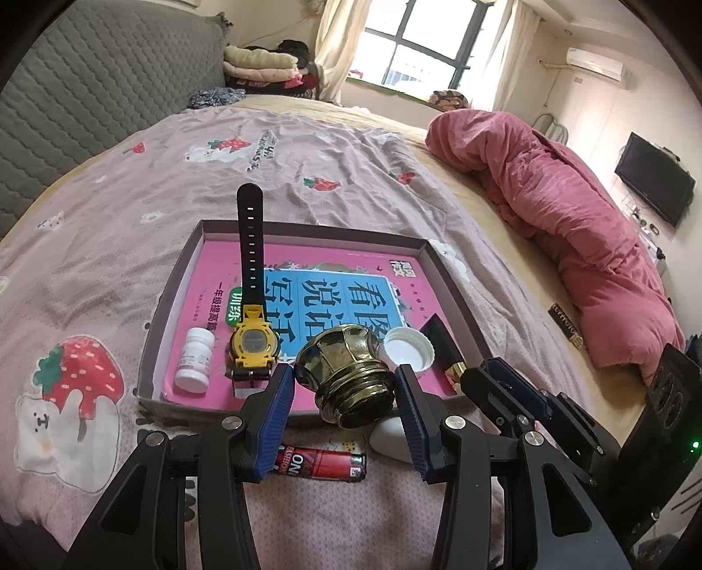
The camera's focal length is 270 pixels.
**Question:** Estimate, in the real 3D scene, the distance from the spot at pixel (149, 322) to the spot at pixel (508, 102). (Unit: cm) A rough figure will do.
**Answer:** 357 centimetres.

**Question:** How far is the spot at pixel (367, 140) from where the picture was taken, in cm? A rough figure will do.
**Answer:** 76 centimetres.

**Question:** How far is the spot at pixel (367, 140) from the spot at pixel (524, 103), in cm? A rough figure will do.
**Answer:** 299 centimetres.

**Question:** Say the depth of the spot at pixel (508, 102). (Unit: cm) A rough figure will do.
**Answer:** 205 centimetres.

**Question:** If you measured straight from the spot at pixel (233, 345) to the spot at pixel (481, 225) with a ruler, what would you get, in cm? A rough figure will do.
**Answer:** 61 centimetres.

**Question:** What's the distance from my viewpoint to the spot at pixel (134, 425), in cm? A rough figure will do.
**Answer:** 14 centimetres.

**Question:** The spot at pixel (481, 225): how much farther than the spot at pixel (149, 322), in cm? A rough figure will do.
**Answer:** 38 centimetres.

